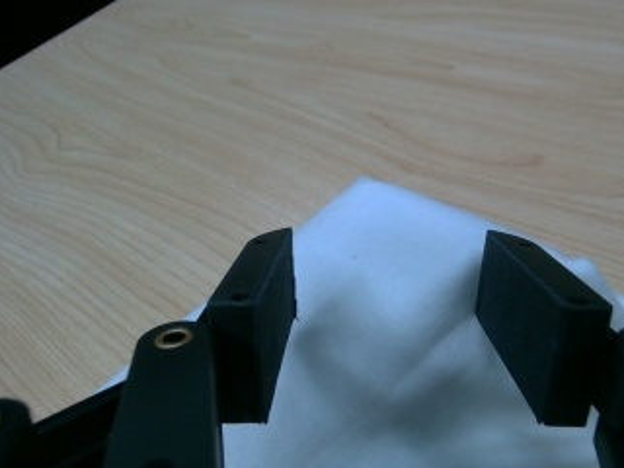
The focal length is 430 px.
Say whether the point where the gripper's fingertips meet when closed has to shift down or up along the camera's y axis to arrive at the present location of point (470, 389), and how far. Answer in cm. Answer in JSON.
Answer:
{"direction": "down", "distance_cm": 3.4}

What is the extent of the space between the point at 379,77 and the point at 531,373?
8.95 inches

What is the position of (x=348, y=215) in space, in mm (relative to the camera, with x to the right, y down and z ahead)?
(14, -7, 161)

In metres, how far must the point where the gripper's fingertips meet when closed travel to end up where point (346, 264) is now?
0.028

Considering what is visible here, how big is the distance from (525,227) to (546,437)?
0.094m

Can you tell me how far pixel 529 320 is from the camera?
0.252 feet

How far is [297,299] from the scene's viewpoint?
0.135 meters

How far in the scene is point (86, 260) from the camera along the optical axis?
0.744ft

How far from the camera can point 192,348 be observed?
6.7cm

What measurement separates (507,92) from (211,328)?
0.218 metres

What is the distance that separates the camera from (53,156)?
11.90 inches

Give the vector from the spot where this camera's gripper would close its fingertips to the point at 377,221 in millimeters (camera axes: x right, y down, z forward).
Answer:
(5, -11, 42)

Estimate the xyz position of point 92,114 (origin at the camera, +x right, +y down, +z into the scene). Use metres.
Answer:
(-0.163, -0.090, 0.329)

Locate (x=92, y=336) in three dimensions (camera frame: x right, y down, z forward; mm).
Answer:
(-96, 45, 194)

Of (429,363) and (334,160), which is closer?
(429,363)

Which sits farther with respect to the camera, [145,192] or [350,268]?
[145,192]

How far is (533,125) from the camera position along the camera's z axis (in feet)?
0.669

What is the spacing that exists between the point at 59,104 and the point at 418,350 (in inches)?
14.11

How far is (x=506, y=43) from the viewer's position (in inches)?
10.00

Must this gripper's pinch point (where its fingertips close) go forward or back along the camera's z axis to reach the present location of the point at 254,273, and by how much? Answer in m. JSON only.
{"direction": "back", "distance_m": 0.028}

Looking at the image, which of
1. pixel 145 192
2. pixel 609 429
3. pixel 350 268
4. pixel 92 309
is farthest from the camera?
pixel 145 192

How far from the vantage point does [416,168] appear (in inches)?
8.13

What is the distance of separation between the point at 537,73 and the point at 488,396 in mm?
199

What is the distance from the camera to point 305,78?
286 millimetres

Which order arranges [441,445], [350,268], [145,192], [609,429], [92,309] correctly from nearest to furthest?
[609,429] < [441,445] < [350,268] < [92,309] < [145,192]

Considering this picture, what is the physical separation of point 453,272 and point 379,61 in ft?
0.677

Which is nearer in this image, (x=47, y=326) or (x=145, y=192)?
(x=47, y=326)
